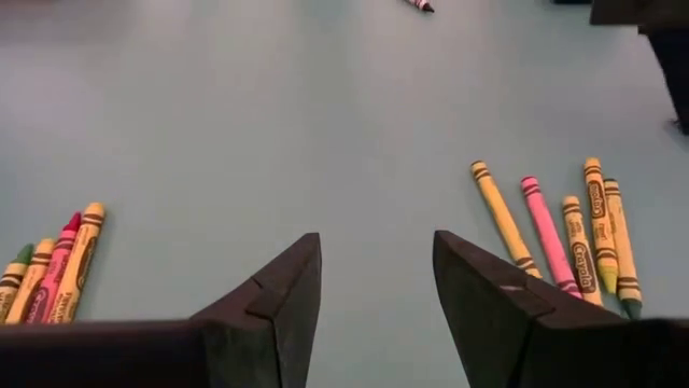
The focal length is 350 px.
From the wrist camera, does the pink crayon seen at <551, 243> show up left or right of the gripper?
Right.

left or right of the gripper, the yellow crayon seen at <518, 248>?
Right.

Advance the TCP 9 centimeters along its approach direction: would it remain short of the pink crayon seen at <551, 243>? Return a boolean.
False

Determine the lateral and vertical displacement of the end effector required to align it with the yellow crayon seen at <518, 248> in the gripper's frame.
Right 8.2 centimeters, then down 3.7 centimeters.

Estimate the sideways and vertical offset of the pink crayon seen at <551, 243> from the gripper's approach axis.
Right 10.2 centimeters, then down 3.6 centimeters.

